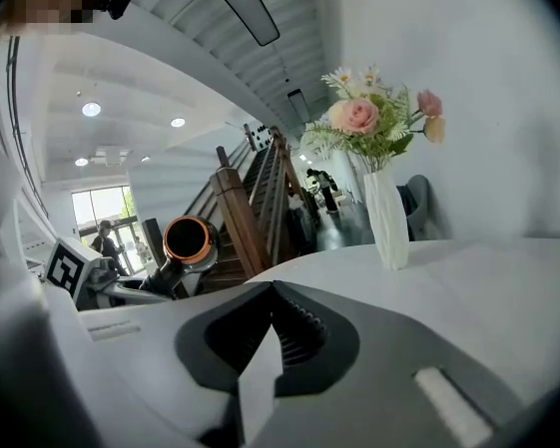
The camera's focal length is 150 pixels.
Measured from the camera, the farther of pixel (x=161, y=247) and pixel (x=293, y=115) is pixel (x=293, y=115).
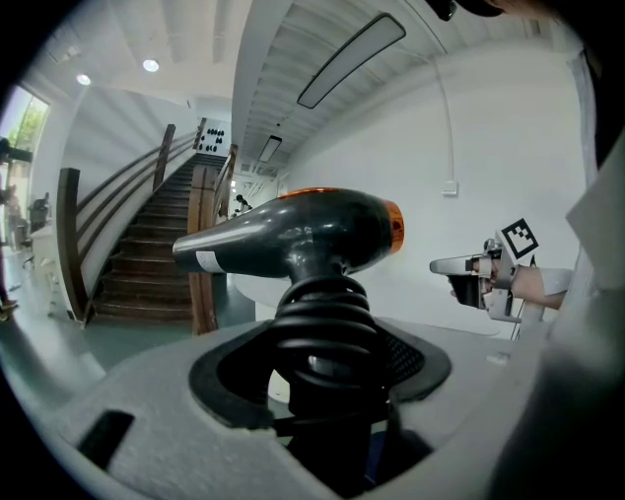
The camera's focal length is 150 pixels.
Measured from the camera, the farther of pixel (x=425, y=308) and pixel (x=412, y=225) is pixel (x=412, y=225).
